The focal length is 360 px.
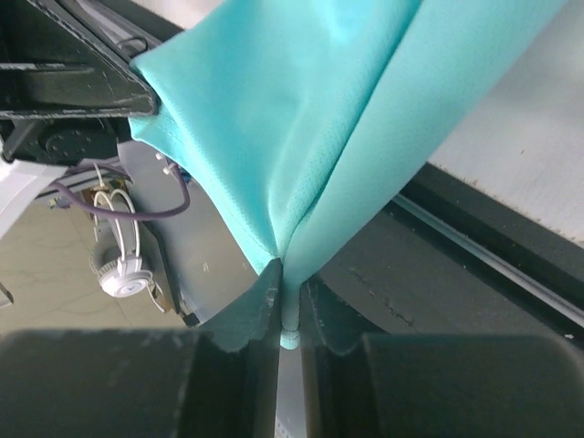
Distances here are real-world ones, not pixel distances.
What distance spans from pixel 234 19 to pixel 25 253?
3560 mm

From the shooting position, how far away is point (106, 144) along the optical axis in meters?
0.339

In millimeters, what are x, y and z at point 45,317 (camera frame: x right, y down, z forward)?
(-1872, 703, 2660)

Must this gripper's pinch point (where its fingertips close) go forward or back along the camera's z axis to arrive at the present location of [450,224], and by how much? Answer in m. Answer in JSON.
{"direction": "forward", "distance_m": 0.030}

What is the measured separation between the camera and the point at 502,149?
0.467 ft

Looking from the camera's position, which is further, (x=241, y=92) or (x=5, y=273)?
(x=5, y=273)

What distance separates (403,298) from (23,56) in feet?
0.786

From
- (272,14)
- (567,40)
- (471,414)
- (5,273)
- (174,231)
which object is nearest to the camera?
(471,414)

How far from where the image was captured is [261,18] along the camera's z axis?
0.615ft

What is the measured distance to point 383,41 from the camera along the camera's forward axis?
134 mm

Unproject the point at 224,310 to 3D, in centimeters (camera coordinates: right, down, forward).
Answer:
(-1.7, 2.2, 9.0)

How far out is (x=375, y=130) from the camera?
0.118m

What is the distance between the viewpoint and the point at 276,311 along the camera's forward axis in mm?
107

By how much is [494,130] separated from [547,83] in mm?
24

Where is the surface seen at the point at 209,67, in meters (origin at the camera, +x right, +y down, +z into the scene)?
(-0.043, -0.080, 0.181)

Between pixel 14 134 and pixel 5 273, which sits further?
pixel 5 273

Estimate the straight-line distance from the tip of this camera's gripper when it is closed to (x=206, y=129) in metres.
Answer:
0.079

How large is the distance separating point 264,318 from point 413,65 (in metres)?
0.093

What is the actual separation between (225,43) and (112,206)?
59.7 centimetres

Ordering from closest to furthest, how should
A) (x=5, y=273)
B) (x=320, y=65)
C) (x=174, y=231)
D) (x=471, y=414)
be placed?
1. (x=471, y=414)
2. (x=320, y=65)
3. (x=174, y=231)
4. (x=5, y=273)

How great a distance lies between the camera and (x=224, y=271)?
463 millimetres

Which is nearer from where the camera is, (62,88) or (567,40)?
(567,40)

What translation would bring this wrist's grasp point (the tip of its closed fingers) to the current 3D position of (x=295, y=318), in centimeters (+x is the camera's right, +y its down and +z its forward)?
(0.2, 1.5, -2.6)

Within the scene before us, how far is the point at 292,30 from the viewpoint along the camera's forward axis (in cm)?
17.8

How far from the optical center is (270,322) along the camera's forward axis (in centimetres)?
9.1

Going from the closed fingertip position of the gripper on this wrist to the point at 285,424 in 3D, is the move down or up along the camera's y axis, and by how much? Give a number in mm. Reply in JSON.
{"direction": "down", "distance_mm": 276}

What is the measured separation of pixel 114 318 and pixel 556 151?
312.8 cm
